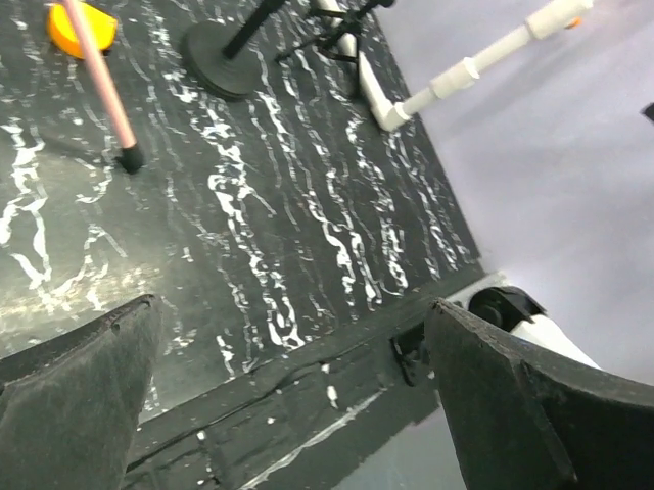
From this vantage point, how far off is the spot at [143, 194]? Use centimeters. Answer in JSON. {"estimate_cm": 42.7}
How far does the spot at [308, 219] lie from the point of view of this shot? Use centimeters. Answer in JSON. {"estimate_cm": 57.5}
please estimate depth for the spot at [424, 365]
Use centimeters. Answer in JSON. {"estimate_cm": 63.0}
What's the z-distance of the spot at [52, 435] from the camera? Use centimeters. Answer in JSON. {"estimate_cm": 8.0}
How far away from the viewer does the spot at [296, 72] sit? Use centimeters. Answer in JSON. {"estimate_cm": 66.3}
